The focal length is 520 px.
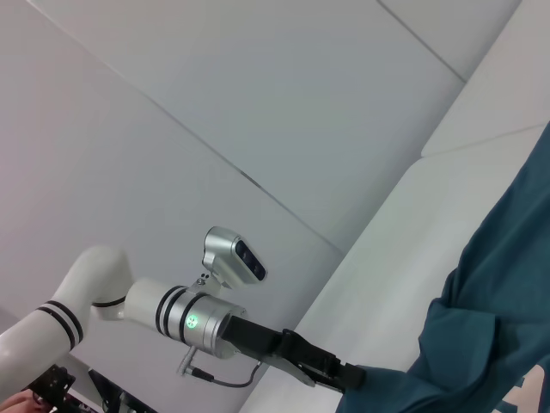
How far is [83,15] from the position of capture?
0.830 metres

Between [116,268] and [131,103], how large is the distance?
1.103 feet

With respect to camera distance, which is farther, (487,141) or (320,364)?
(487,141)

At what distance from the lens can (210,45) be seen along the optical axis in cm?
87.9

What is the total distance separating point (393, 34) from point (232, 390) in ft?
2.258

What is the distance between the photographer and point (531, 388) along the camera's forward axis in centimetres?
37.5

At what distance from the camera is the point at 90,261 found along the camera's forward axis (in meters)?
0.625

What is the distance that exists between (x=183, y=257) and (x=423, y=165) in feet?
1.432

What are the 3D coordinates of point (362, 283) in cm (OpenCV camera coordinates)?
(12.2, 11.1, 77.3)

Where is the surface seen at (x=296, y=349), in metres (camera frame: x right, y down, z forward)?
(0.016, 0.139, 0.514)

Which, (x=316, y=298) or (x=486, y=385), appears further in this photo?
(x=316, y=298)

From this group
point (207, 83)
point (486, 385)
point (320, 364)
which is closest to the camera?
point (486, 385)

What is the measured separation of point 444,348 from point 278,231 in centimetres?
49.5

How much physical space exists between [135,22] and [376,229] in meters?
0.518

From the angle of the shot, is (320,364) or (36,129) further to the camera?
(36,129)

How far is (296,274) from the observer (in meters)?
0.951

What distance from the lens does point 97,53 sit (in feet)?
2.761

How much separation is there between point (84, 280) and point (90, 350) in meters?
0.297

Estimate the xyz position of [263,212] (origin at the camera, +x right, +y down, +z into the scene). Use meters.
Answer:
(-0.029, 0.007, 0.931)

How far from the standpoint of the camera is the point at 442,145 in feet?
2.836

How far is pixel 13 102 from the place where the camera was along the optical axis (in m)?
0.819

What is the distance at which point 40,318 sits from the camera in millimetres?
569

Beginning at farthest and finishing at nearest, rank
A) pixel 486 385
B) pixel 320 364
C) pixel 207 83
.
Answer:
1. pixel 207 83
2. pixel 320 364
3. pixel 486 385
